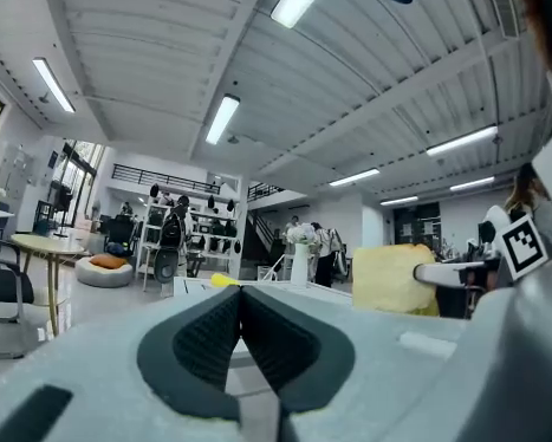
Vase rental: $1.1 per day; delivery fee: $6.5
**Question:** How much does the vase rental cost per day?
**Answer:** $1.1 per day

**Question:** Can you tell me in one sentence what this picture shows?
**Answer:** A wide-angle view past a gripper's dark fingers shows a bright, white-walled workspace with long ceiling lights, shelves, a round table, flowers in a white vase and a pale yellow block-like object.

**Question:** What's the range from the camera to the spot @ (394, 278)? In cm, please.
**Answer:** 25 cm

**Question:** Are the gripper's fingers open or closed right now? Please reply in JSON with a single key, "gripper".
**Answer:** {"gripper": "closed"}

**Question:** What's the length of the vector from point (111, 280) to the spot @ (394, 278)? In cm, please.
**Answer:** 316 cm

